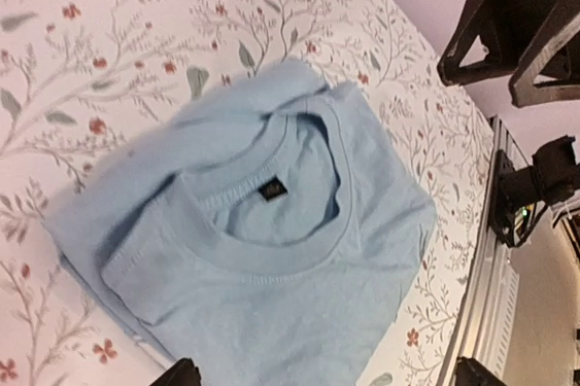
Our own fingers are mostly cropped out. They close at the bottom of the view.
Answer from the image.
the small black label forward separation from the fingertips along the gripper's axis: 15 centimeters
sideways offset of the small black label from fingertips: Left: 4 centimeters
